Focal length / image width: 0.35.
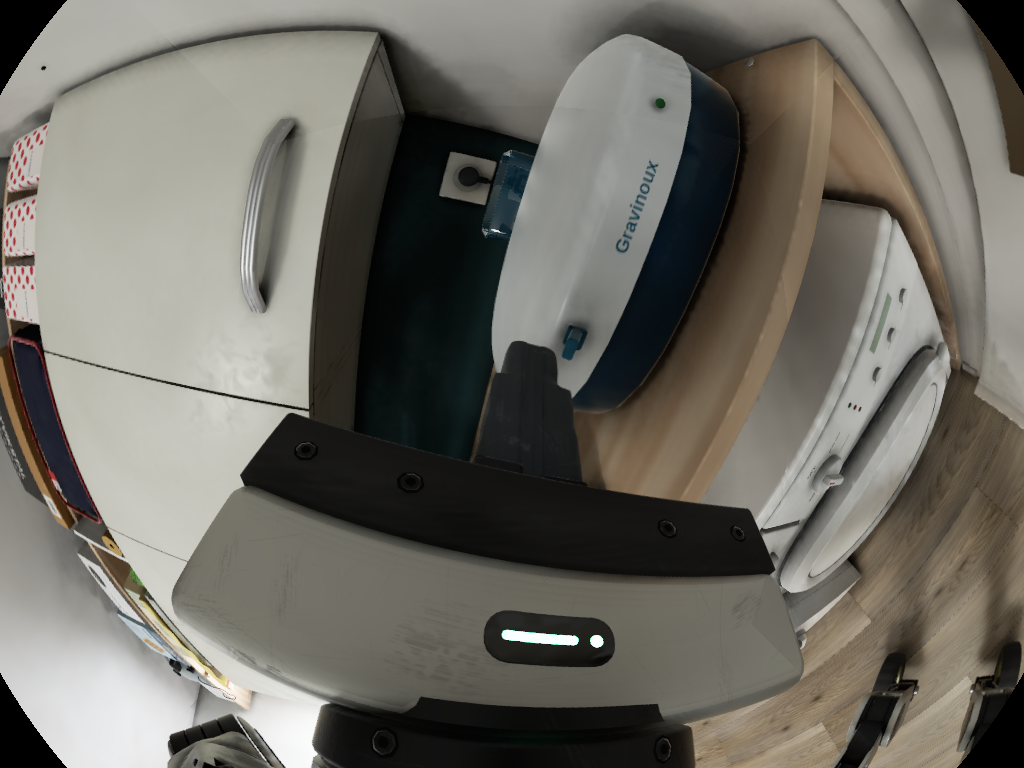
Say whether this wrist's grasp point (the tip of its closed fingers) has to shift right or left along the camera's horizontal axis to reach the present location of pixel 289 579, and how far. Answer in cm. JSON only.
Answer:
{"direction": "left", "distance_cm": 3.7}

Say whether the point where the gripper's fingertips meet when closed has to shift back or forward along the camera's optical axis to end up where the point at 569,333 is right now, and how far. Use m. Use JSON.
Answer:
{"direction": "forward", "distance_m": 0.039}

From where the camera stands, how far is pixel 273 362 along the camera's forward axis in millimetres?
318

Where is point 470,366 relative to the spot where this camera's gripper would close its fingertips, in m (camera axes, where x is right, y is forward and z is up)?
(-0.090, 0.552, 0.026)

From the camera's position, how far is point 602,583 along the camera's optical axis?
4.9 centimetres

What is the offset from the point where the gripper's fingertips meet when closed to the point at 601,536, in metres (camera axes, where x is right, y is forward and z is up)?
(0.009, -0.094, -0.036)

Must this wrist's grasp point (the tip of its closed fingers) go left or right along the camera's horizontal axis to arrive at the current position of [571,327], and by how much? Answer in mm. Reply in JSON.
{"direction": "right", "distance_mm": 26}

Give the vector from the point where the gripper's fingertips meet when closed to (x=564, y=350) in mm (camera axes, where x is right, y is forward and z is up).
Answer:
(20, 26, 8)

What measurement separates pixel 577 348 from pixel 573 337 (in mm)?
18

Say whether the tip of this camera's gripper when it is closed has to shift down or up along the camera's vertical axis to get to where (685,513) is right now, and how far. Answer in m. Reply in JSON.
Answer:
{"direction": "down", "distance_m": 0.037}

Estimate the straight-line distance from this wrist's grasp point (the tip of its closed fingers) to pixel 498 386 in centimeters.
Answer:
4.2

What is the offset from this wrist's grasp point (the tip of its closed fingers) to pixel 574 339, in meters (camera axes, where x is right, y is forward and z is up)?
(0.025, 0.023, 0.014)

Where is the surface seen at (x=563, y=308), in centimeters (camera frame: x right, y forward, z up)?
(2.8, 18.8, 4.1)

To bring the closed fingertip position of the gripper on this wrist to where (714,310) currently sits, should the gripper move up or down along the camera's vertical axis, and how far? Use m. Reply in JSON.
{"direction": "up", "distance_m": 0.034}

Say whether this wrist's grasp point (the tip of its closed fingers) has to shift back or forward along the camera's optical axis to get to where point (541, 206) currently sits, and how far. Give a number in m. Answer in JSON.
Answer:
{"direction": "forward", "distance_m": 0.075}

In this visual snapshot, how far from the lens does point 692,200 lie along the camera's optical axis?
6.28 inches

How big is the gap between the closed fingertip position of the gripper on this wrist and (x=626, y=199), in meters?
0.098

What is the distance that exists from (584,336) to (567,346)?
0.78 inches

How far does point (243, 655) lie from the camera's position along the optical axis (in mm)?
26
